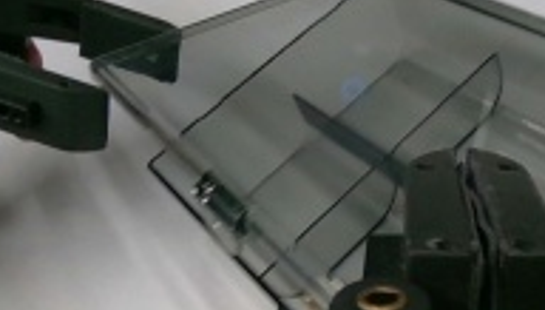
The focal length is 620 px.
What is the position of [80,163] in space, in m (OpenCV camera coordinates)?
(-0.094, 0.004, 0.337)

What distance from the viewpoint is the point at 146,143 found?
32.3 cm

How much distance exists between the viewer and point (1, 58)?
0.675 ft

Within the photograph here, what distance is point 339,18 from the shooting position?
25.1cm

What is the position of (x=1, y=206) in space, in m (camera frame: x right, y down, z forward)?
(-0.133, 0.026, 0.341)

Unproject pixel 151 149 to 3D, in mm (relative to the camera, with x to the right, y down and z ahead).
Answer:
(-57, -3, 318)

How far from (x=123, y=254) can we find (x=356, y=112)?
0.382ft

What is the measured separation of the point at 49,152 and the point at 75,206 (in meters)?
0.053

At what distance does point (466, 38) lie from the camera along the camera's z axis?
238 millimetres

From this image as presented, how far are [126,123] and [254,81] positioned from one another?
122 mm

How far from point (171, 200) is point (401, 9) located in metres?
0.132

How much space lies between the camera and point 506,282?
6.9 centimetres

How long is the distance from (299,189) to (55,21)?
0.116m

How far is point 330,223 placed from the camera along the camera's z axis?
0.723 feet

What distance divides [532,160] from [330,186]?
0.078 m

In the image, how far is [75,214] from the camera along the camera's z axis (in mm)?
311

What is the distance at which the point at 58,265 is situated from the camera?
0.961 ft

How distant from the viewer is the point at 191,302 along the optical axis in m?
0.246
